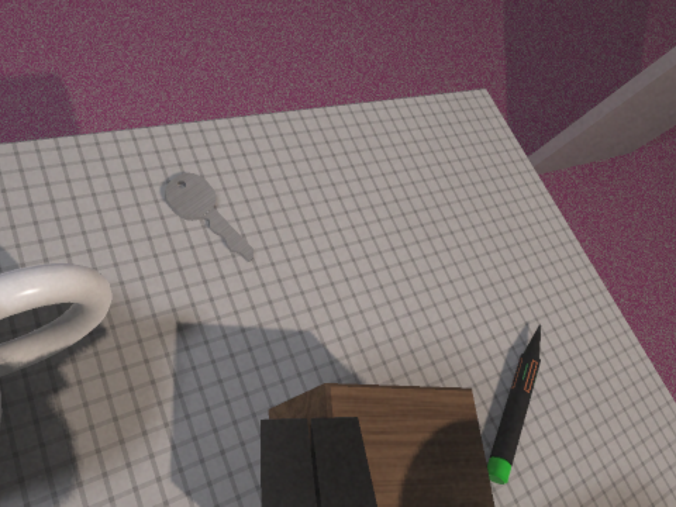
Is the key near (202, 206) or the block near (409, 440) nearer my end effector?
Answer: The block.
Is the pen near (514, 413) or pixel (145, 476) nearer my end effector?
Answer: Pixel (145, 476).
Is pixel (645, 379) or pixel (275, 283) nearer my end effector?
Answer: Pixel (275, 283).
